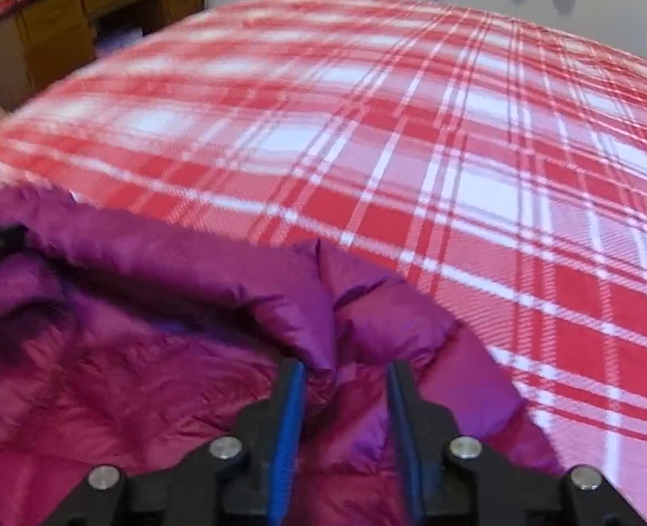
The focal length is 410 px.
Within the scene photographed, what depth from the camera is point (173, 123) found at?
0.356 meters

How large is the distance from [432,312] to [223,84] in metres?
0.372

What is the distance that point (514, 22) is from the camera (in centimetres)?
72.2

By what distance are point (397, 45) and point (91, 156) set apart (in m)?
0.420

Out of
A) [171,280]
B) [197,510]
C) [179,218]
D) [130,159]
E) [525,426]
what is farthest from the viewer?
[130,159]

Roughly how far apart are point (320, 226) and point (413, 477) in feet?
0.608

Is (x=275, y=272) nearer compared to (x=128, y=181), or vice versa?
(x=275, y=272)

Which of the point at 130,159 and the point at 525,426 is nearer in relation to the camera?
the point at 525,426

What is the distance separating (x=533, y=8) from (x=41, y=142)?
1.842m

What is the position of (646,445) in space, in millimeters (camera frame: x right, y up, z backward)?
(149, -85, -129)

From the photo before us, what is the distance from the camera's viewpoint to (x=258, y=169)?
288mm

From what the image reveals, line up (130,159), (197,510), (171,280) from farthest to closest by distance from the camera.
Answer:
(130,159) > (171,280) > (197,510)

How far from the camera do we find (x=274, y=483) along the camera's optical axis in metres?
0.070

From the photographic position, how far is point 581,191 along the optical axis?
0.262 m

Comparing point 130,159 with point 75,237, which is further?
point 130,159

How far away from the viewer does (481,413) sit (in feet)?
0.449

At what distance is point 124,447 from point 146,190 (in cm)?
19.9

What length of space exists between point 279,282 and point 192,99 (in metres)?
0.320

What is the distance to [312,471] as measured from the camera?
0.131 meters

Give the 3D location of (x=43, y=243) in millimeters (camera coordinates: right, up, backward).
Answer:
(-138, 10, -165)

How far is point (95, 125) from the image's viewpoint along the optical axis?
37.2 centimetres

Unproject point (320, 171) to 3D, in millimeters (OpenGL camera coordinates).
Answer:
(-3, 65, -282)

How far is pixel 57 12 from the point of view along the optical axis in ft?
3.540
